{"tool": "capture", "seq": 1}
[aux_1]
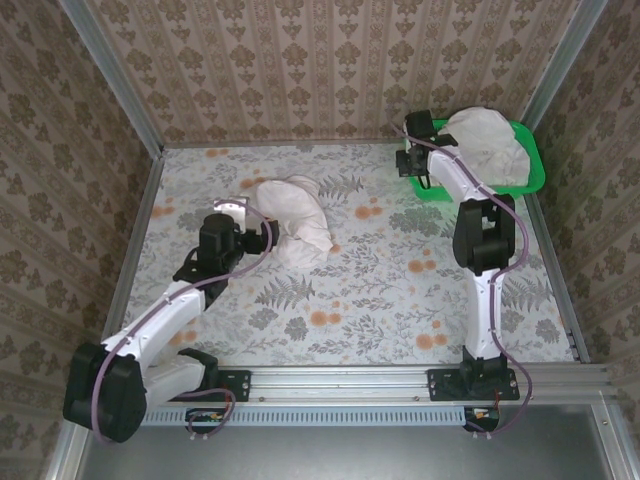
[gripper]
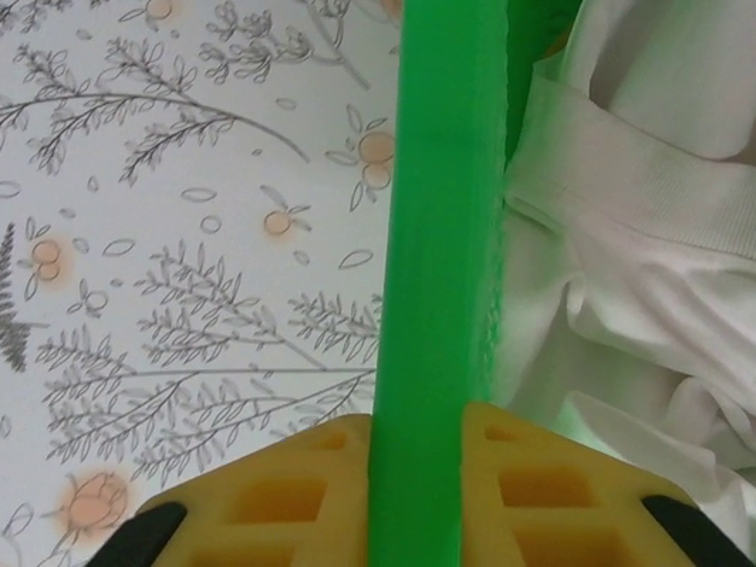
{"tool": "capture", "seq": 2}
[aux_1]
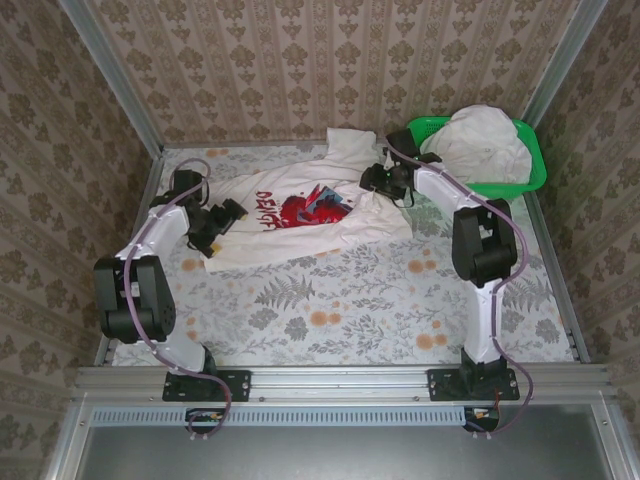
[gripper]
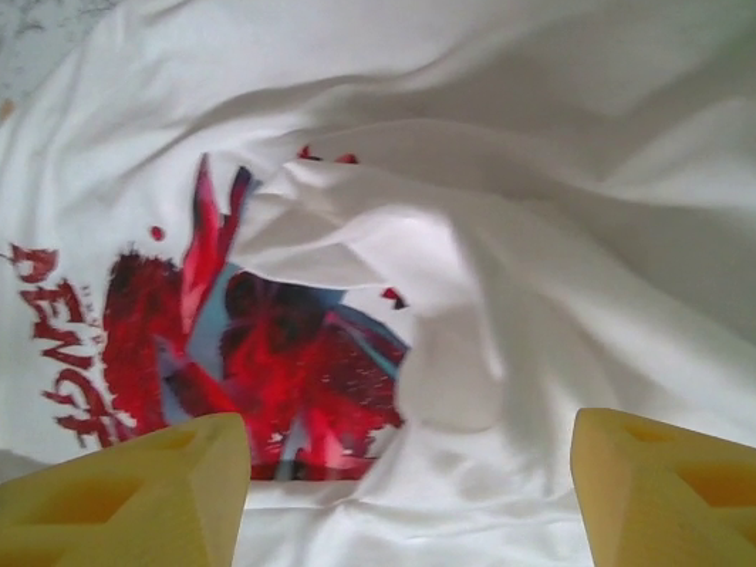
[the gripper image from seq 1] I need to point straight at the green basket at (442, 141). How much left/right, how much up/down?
right by 6 mm, then up by 45 mm
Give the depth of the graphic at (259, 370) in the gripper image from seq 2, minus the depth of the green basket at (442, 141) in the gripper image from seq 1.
151 mm
